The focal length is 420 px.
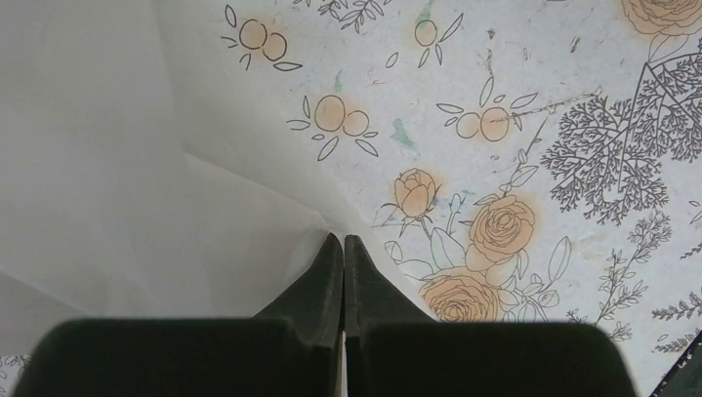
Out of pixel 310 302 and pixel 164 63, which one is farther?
pixel 164 63

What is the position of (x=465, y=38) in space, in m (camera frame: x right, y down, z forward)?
(0.040, -0.056, 0.144)

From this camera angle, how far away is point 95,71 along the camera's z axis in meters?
0.138

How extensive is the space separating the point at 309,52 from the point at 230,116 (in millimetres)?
35

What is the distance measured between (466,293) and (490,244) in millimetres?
24

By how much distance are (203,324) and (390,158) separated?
5.01 inches

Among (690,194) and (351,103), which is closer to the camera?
(351,103)

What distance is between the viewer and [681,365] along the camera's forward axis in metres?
0.197

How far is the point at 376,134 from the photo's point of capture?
6.01 inches

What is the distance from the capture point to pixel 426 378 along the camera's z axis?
0.102 feet

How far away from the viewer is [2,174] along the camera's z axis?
14.6cm

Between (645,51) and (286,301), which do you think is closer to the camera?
(286,301)

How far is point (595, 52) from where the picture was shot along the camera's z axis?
5.85 inches

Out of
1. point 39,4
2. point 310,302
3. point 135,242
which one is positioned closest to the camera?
point 310,302

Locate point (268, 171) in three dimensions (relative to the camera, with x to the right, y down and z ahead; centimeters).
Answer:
(-3.0, -1.0, 15.4)

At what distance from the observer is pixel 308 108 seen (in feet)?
0.486

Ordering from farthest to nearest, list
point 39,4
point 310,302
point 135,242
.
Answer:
point 135,242 > point 39,4 > point 310,302

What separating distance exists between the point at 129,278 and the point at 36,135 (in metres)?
0.060

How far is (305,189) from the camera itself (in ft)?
0.516

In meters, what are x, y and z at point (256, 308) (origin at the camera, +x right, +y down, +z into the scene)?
(-0.038, 0.044, 0.169)

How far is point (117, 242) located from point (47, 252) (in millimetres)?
26

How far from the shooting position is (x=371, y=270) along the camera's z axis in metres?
0.109

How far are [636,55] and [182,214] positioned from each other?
177 millimetres
